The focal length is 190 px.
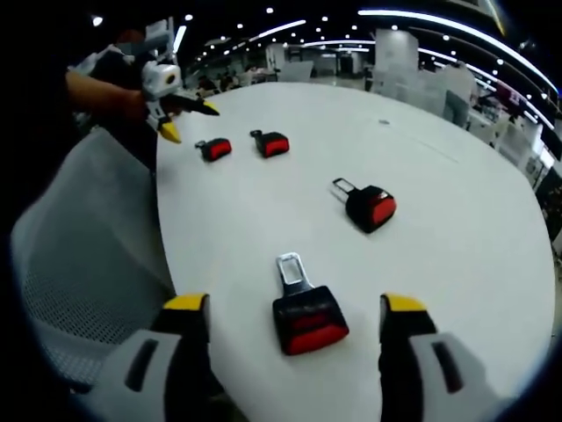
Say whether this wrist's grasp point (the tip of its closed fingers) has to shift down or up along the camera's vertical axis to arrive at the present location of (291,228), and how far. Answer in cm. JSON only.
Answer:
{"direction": "up", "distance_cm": 4.8}

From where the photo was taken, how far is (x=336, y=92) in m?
0.844

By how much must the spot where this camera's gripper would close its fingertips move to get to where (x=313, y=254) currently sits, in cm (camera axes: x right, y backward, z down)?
(2.1, -5.4, -2.3)

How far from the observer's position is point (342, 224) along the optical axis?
0.202 m

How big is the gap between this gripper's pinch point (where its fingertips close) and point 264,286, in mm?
41

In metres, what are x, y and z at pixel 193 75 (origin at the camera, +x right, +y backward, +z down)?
(-3.012, -4.086, -4.497)

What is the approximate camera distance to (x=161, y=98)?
0.259 meters

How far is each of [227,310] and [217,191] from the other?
180 millimetres

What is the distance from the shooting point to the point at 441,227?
0.183 metres

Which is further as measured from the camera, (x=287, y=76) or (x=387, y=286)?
(x=287, y=76)

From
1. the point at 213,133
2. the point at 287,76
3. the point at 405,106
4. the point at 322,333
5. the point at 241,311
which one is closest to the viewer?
the point at 322,333

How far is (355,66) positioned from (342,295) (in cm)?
630.7

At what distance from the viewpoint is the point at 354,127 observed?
0.418 meters

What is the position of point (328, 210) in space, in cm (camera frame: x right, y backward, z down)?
(5.0, -22.0, -0.6)

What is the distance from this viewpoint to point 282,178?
273 millimetres

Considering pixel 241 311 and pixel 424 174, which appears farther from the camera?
pixel 424 174

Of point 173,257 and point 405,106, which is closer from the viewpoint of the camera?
point 173,257

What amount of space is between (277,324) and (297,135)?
1.229 feet

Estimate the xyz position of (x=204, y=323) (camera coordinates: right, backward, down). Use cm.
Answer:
(-4.2, -7.5, 5.4)

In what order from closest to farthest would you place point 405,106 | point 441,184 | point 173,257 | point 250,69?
1. point 173,257
2. point 441,184
3. point 405,106
4. point 250,69

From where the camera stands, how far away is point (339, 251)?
0.179 metres

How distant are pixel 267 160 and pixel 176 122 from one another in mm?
765

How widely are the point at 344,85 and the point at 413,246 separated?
556.3 cm

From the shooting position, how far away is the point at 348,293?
5.79 inches

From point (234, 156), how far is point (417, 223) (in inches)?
12.93

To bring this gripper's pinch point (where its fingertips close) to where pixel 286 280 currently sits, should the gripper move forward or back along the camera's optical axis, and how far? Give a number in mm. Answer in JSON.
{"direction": "forward", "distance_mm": 30}

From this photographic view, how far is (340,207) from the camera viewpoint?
22.2 centimetres
